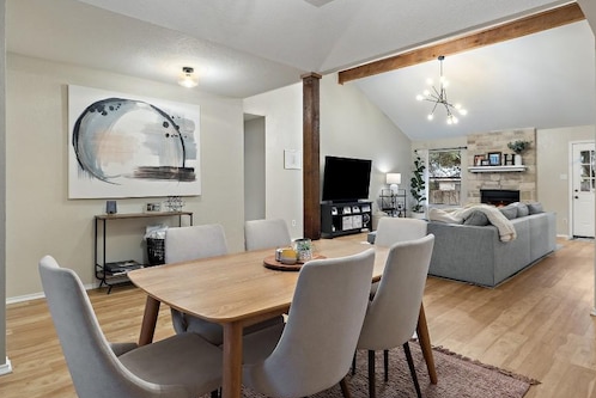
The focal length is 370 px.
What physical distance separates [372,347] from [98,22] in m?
2.88

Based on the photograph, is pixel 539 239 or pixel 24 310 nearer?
pixel 24 310

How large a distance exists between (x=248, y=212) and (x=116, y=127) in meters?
3.25

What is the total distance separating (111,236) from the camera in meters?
4.10

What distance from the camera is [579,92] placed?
6446 mm

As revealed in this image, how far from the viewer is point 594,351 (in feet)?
7.93

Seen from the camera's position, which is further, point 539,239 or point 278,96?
point 278,96

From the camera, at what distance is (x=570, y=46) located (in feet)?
18.4

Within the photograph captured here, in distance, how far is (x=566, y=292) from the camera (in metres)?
3.69

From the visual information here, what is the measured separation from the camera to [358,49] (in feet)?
11.8

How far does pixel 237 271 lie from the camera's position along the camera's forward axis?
1.87 m

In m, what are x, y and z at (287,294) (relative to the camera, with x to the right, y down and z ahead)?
(-0.04, 0.38, 1.48)

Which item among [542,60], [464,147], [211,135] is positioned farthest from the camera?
[464,147]

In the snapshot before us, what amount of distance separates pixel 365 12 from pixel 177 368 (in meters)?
3.03

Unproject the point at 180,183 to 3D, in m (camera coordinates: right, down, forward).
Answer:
(-1.42, -0.19, 4.50)

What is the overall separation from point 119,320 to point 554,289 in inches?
162

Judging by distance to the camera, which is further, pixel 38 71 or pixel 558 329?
pixel 38 71

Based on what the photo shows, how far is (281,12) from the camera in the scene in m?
3.10

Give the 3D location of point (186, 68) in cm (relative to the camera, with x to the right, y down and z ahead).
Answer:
(-115, -134, 379)

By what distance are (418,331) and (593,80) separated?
6.48 meters

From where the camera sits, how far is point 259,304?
4.47ft

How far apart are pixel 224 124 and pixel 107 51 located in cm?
183

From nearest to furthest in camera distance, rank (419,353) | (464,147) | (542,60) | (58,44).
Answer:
1. (419,353)
2. (58,44)
3. (542,60)
4. (464,147)
